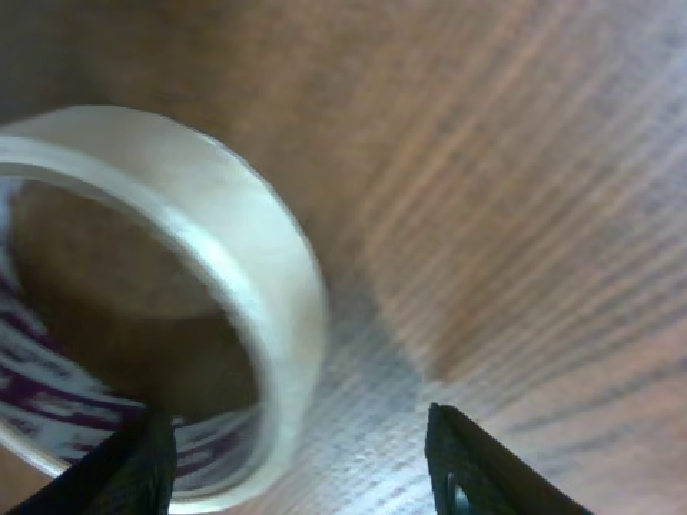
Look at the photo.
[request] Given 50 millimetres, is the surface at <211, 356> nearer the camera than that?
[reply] No
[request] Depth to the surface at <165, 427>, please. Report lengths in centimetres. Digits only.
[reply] 8.6
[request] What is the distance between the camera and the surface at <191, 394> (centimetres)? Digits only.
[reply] 12.3
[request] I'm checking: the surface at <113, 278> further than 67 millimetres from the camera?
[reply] Yes
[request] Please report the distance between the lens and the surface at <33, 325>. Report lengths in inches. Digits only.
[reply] 4.7
